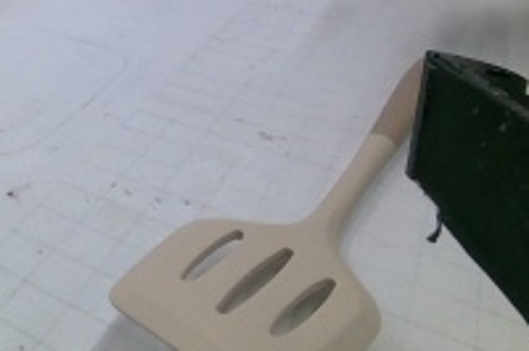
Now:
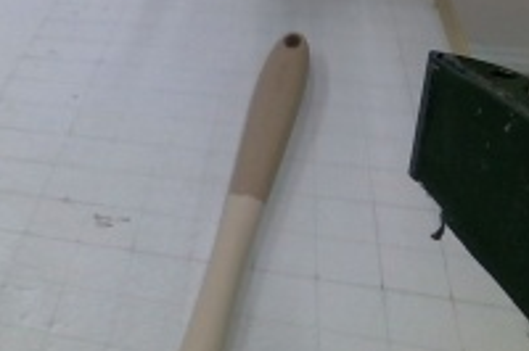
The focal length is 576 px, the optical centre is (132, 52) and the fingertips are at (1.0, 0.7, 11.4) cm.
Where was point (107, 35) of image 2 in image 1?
[281, 36]
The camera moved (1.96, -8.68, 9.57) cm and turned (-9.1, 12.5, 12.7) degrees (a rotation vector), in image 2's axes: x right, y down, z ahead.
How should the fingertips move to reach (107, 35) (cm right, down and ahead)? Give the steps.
In image 1: (281, 36)
Lens distortion: small
Corrected for the turn = (281, 36) rotated by (9.1, -12.5, -12.7) degrees = (137, -73)
Shift in y = -73 - 35 = -108 px
Pixels from centre = -73 - 52 = -125 px
Depth = (focal length × move down - pixels from centre × move ahead) / shift = (576 × (-8.68) - (-125) × 9.57) / (-108) = (-4999.68 - (-1196.25)) / (-108) = -3803.43 / (-108) = 35.2 cm
Right of the camera = (x - centre x) × depth / focal length = (107 - 132) × 35.2 / 576 = -1.5 cm
Down from the camera = (y - centre y) × depth / focal length = (35 - 52) × 35.2 / 576 = -1.0 cm
Offset = (right, down, depth) - fingertips = (-1.5, -1.0, 35.2) - (1.0, 0.7, 11.4) = (-2.5, -1.7, 23.8) cm
Between the fingers? no
